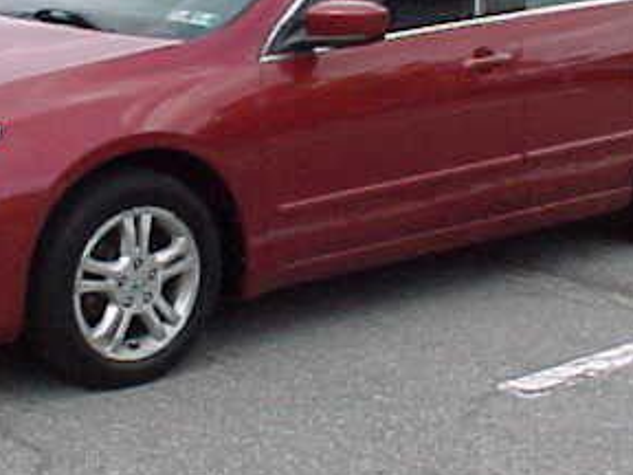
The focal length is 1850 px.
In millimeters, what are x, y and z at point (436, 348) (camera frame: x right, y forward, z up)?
(396, 6184, -367)

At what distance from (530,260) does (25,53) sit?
97.3 inches

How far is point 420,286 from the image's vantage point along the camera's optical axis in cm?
693

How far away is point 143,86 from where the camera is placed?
5.67 m

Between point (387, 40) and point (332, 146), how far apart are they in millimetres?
476

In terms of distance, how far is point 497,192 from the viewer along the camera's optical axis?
6750 mm

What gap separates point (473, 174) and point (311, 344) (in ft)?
3.07

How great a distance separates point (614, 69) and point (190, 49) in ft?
6.50

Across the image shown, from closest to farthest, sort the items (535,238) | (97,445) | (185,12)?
(97,445) < (185,12) < (535,238)

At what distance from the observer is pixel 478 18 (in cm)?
669

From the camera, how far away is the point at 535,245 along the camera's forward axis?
25.1 feet

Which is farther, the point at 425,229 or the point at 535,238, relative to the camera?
the point at 535,238

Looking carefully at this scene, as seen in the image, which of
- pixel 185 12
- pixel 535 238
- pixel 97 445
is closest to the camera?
pixel 97 445

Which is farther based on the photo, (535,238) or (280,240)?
(535,238)

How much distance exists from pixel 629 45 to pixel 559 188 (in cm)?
66

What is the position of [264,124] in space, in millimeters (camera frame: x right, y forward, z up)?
(-165, 5917, 362)

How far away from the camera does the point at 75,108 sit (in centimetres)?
549

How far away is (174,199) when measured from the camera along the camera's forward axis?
5.66 meters

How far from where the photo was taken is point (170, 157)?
5.74m

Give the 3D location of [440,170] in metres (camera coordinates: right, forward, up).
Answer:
(0.43, 6.52, 0.24)

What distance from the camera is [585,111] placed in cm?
704

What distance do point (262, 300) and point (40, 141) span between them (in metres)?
1.55

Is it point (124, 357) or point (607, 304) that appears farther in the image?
point (607, 304)
